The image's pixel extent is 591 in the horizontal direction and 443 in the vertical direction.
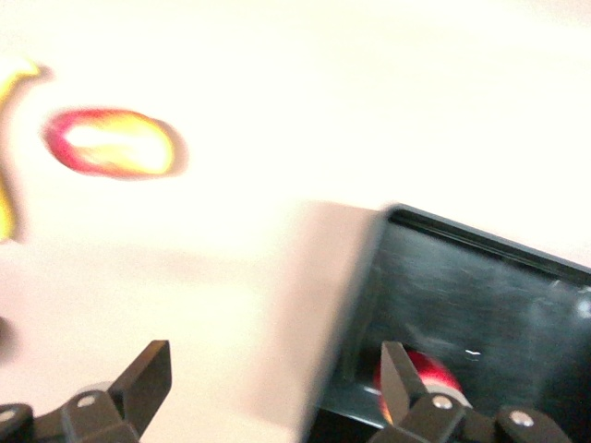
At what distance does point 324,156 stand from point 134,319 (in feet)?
0.895

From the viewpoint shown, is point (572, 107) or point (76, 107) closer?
point (572, 107)

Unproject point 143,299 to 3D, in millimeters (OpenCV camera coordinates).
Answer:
(-170, 81, 390)

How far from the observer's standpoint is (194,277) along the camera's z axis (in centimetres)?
38.4

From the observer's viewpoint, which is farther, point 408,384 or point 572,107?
point 572,107

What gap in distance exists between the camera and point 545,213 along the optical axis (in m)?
0.354

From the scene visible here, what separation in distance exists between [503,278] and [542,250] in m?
0.047

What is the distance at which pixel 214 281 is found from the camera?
0.383 m

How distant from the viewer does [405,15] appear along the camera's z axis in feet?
1.132

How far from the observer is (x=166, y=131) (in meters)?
0.371

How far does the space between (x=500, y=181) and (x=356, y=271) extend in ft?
0.556

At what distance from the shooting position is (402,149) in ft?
1.172

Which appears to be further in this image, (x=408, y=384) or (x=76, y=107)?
(x=76, y=107)

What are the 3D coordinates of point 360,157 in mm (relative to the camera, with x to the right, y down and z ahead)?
(63, -69, 361)

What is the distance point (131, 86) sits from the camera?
1.210 ft

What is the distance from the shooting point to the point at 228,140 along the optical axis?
1.206ft

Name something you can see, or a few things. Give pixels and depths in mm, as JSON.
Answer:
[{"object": "box", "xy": [480, 286], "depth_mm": 363}]

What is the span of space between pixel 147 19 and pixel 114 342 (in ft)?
1.138
